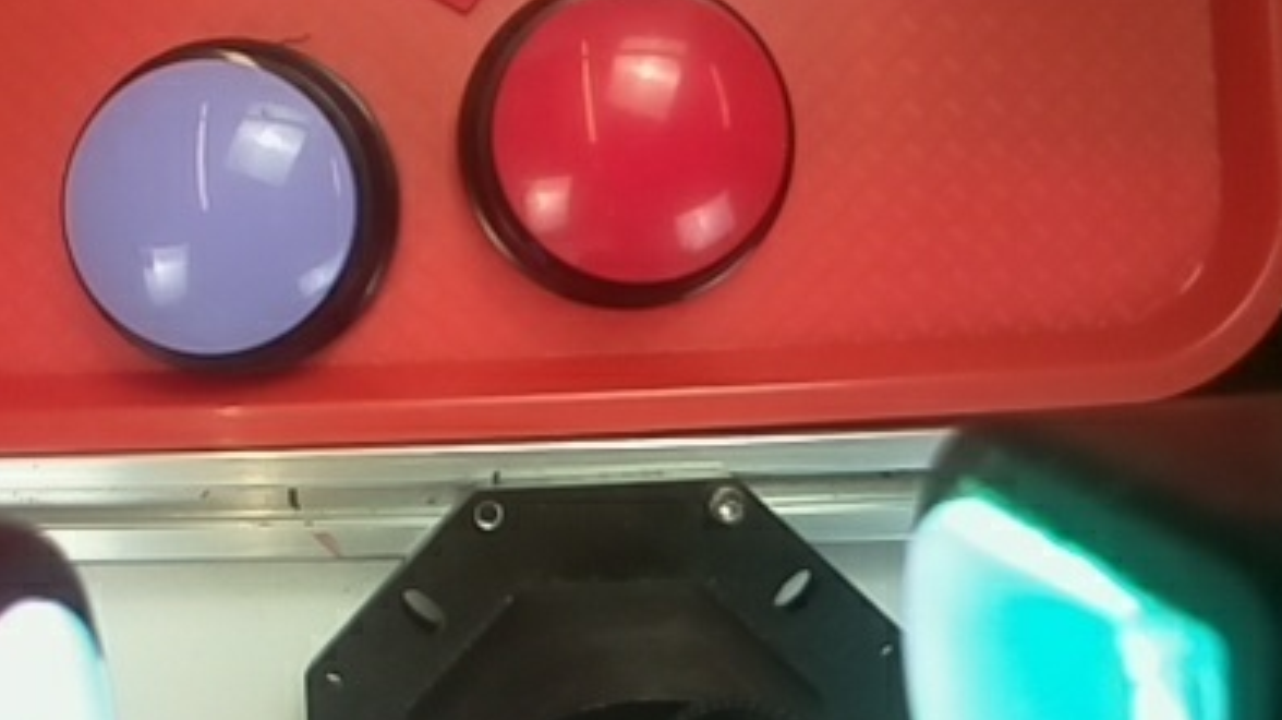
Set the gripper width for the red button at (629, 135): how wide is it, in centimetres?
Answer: 8.2
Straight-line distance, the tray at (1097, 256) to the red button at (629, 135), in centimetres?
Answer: 13.9
